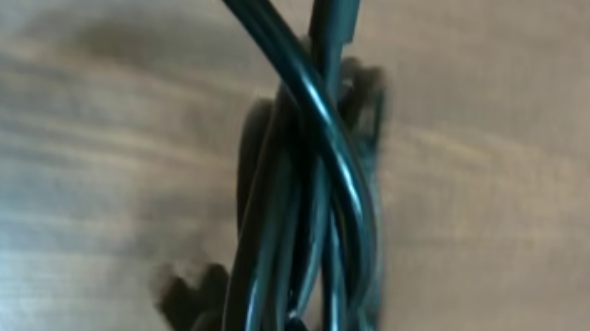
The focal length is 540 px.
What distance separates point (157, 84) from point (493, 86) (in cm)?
21.6

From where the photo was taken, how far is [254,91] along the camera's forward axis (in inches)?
9.54

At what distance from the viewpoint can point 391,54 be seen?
281 mm

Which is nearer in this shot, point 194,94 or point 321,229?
point 321,229

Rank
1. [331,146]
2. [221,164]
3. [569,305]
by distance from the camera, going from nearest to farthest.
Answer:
[331,146], [221,164], [569,305]

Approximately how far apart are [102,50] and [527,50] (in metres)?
0.263

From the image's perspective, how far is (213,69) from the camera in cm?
22.6

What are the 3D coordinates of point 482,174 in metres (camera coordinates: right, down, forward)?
(0.123, 0.006, 0.368)

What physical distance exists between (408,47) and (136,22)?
14.6cm

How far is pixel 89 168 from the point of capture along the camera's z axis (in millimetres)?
212

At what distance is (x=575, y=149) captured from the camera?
1.396 feet

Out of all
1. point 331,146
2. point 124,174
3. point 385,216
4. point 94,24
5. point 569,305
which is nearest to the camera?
point 331,146

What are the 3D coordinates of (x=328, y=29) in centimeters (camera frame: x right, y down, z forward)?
(0.5, -2.0, 7.9)

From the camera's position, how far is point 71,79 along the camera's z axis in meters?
0.195

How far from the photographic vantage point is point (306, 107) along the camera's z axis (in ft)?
0.257

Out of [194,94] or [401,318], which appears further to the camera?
[401,318]

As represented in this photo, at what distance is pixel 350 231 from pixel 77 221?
164mm

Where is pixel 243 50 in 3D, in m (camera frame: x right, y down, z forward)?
(-0.022, -0.049, 0.231)

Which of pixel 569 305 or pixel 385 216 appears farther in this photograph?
pixel 569 305

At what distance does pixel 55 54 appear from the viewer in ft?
0.618

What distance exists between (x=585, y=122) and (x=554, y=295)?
17.3 centimetres

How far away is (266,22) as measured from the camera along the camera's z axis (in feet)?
0.246

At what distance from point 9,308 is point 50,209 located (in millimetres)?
46
